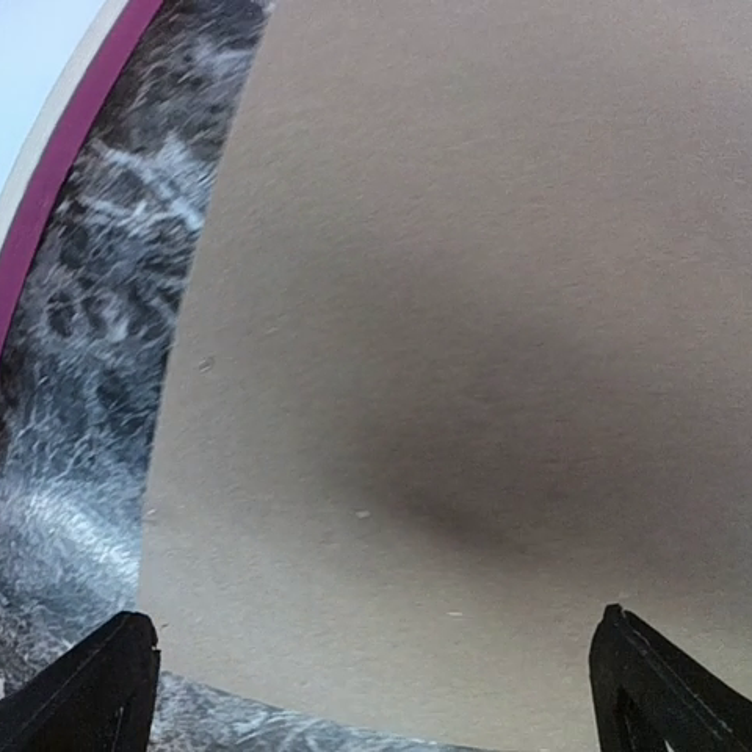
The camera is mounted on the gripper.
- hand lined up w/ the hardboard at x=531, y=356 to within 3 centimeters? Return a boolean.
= false
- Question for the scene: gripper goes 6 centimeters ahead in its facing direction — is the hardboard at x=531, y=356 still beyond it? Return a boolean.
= true
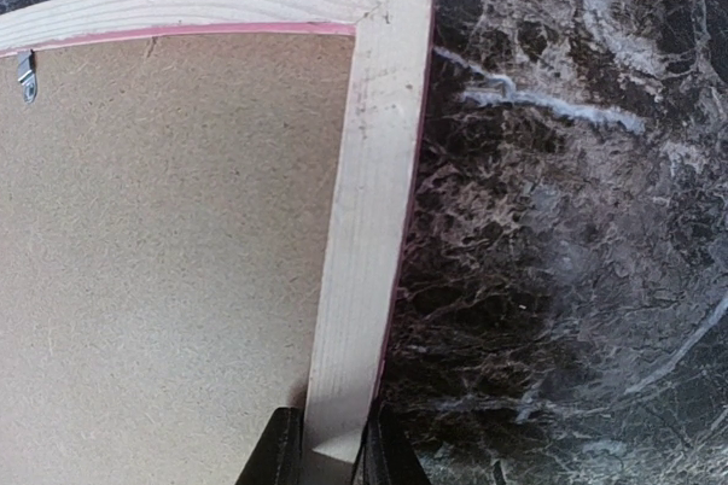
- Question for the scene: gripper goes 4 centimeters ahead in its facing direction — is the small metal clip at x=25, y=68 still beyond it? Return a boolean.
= true
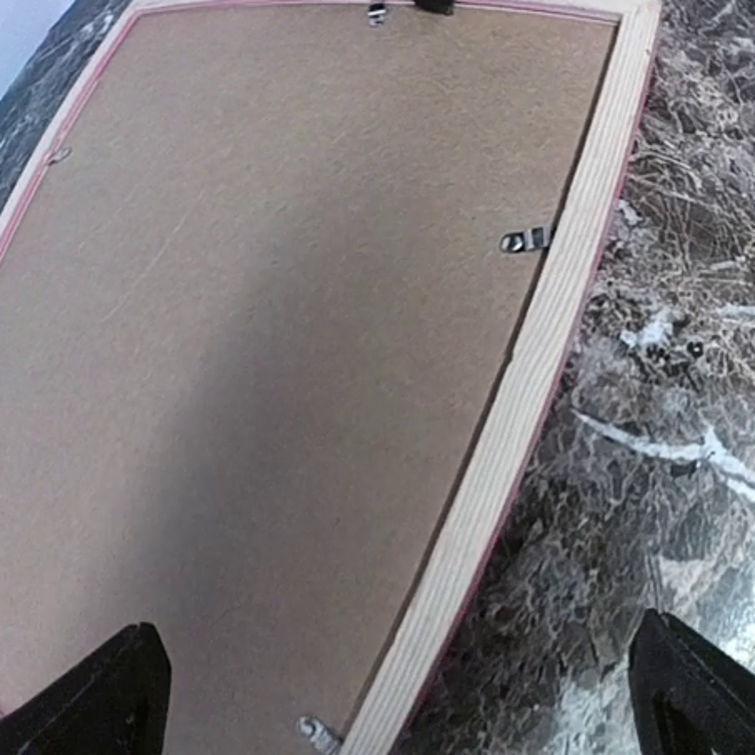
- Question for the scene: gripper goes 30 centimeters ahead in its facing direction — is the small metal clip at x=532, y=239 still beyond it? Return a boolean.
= false
